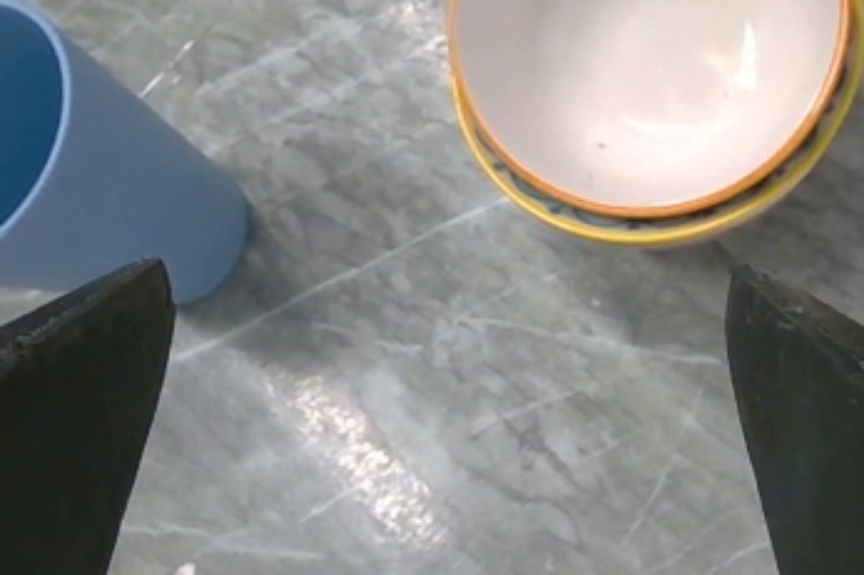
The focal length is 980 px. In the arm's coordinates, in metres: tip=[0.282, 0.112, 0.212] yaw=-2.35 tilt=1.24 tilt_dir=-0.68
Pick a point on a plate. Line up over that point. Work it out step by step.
Plate: pixel (708, 230)
Spot straight below the gripper: (636, 419)
Error right in the picture ≈ 0.033 m
Error up in the picture ≈ 0.042 m
Picture right, in the arm's axes = (cos(yaw), sin(yaw)) = (cos(-2.35), sin(-2.35)) = (-0.703, -0.711)
Picture up, in the arm's axes = (-sin(yaw), cos(yaw)) = (0.711, -0.703)
Move = error right × picture right + error up × picture up = 0.033 × (-0.703, -0.711) + 0.042 × (0.711, -0.703) = (0.007, -0.053) m
Goal = tip + move = (0.282, 0.112) + (0.007, -0.053) = (0.289, 0.059) m
Distance to move = √(0.007² + (-0.053)²) = 0.053 m
Already lined up (within 0.02 m)? 0.053 ≥ 0.02, so no
